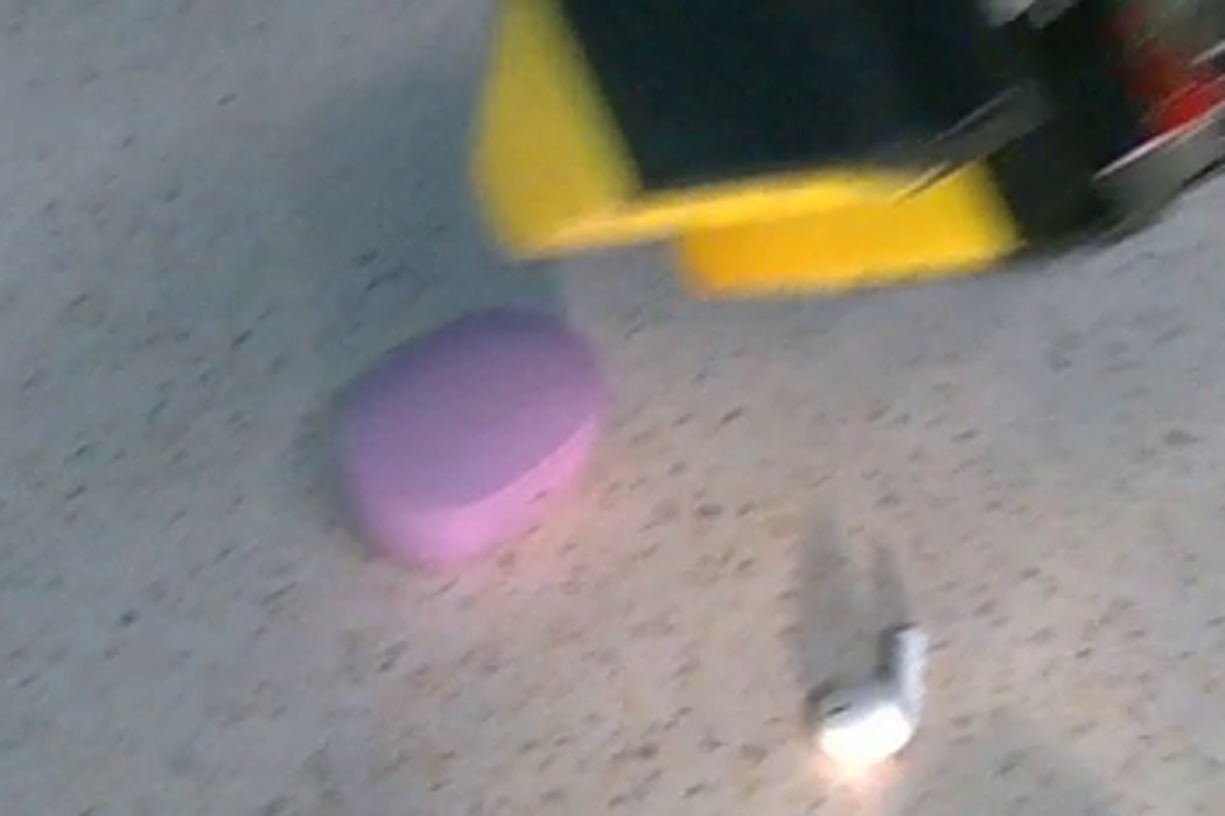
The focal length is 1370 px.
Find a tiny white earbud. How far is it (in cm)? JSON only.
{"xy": [866, 719], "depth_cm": 25.4}
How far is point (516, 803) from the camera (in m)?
0.253
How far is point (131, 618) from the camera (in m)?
0.271
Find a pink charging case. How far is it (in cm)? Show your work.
Pixel: (477, 422)
Opposite edges: (344, 499), (601, 370)
Size in the image = √((601 − 344)² + (499 − 370)²) = 288 px
Real size ≈ 5.9 cm
Depth = focal length × real size ÷ size in the image = 1370 × 5.9 ÷ 288 = 28.1 cm
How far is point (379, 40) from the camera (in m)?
0.374
